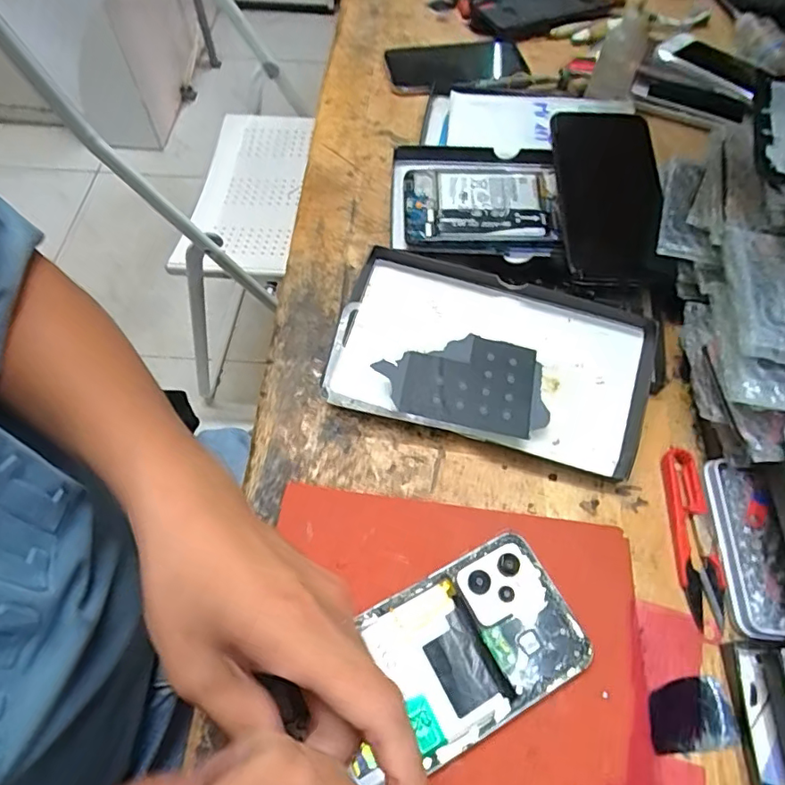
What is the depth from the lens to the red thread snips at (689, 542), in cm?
31.3
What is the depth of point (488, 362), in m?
0.333
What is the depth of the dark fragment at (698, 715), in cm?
27.1
